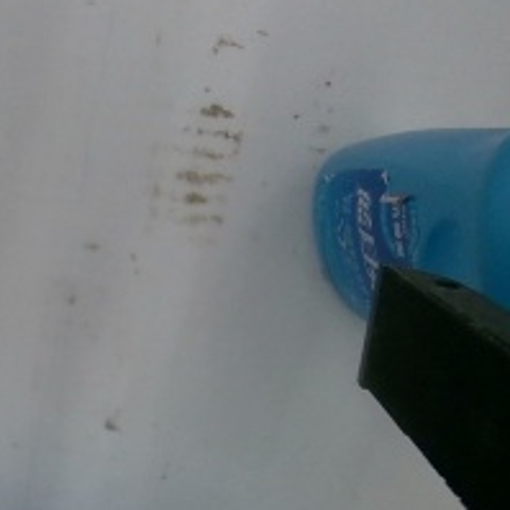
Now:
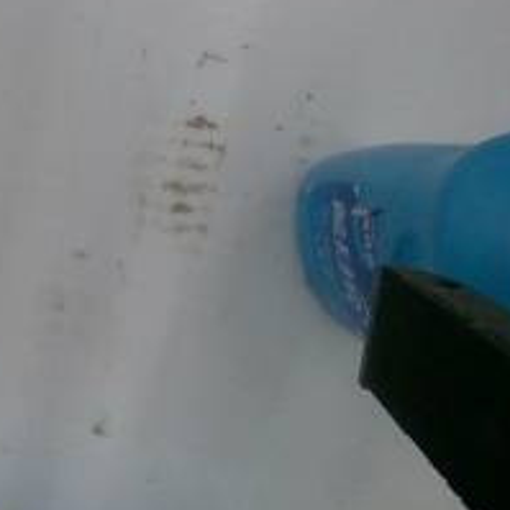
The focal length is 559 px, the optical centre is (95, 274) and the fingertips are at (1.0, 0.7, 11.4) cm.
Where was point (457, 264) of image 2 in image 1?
[502, 251]
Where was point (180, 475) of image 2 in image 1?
[193, 471]
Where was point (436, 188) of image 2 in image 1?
[478, 172]
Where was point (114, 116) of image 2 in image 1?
[126, 105]
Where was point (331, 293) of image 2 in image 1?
[352, 284]
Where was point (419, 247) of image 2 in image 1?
[458, 234]
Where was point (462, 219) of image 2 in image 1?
[508, 203]
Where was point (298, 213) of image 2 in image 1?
[317, 203]
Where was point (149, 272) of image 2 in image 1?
[163, 265]
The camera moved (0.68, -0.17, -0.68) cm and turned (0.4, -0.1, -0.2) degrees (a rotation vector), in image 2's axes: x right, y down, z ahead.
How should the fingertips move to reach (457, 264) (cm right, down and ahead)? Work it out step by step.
Same point in image 1: (502, 251)
Lens distortion: small
Without the rotation = (502, 251) rotated by (-0.4, 0.1, 0.2) degrees = (503, 256)
Parallax in x = 503 - 457 = 46 px
Pixels from centre = 503 - 95 = 408 px
Depth = (focal length * move right - pixels from centre * move ahead) / parallax = (559 * 0.68 - 408 * (-0.68)) / 46 = (380.12 - (-277.44)) / 46 = 657.56 / 46 = 14.3 cm
Right of the camera = (x - centre x) * depth / focal length = (457 - 95) * 14.3 / 559 = 9.3 cm
Down from the camera = (y - centre y) * depth / focal length = (264 - 274) * 14.3 / 559 = -0.3 cm
From the fingertips = (right, down, depth) - fingertips = (9.3, -0.3, 14.3) - (1.0, 0.7, 11.4) = (8.3, -1.0, 2.9) cm
Between the fingers? no
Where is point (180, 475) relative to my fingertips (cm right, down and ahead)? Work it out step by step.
Same point in image 1: (193, 471)
Lens distortion: small
Without the rotation = (193, 471) rotated by (-0.4, 0.1, 0.2) degrees = (194, 476)
Parallax in x = 194 - 180 = 14 px
Pixels from centre = 194 - 95 = 99 px
Depth = (focal length * move right - pixels from centre * move ahead) / parallax = (559 * 0.68 - 99 * (-0.68)) / 14 = (380.12 - (-67.32)) / 14 = 447.44 / 14 = 32.0 cm
Right of the camera = (x - centre x) * depth / focal length = (180 - 95) * 32.0 / 559 = 4.9 cm
Down from the camera = (y - centre y) * depth / focal length = (475 - 274) * 32.0 / 559 = 11.5 cm
From the fingertips = (right, down, depth) - fingertips = (4.9, 11.5, 32.0) - (1.0, 0.7, 11.4) = (3.9, 10.8, 20.6) cm
Between the fingers? no
